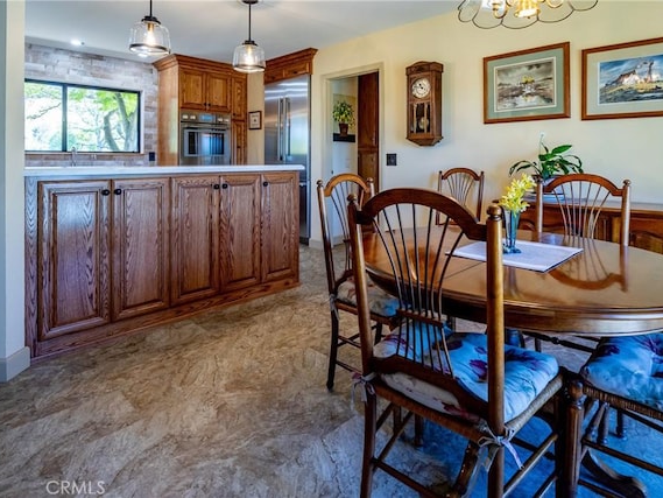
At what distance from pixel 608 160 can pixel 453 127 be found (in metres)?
1.32

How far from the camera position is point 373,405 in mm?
1313

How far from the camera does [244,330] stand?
9.30 ft

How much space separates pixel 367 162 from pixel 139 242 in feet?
13.3

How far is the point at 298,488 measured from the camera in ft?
4.72

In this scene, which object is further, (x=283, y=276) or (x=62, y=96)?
(x=62, y=96)

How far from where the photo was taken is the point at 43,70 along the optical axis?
16.7ft

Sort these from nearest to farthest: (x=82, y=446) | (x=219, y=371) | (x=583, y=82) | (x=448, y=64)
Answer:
(x=82, y=446) < (x=219, y=371) < (x=583, y=82) < (x=448, y=64)

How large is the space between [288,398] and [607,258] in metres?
1.44

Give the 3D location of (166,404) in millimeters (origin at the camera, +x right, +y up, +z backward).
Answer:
(-744, -697, -1940)

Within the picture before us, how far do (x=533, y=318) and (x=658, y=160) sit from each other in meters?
2.74

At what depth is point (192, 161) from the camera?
586 cm

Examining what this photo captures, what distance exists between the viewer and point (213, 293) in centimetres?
317

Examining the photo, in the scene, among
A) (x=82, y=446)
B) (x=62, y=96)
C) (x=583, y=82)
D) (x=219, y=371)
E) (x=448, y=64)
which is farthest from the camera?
(x=62, y=96)

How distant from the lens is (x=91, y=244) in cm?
248

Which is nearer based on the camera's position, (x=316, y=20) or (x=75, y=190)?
(x=75, y=190)

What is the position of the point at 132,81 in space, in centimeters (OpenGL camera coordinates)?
(-268, 226, -581)

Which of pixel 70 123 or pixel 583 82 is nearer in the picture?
pixel 583 82

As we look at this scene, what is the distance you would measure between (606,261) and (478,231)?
2.93ft

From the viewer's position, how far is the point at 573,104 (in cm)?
333

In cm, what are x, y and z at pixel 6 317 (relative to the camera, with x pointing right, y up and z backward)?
(-161, -34, -213)

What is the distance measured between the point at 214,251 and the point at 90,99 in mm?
3776

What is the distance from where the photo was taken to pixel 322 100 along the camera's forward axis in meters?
5.32
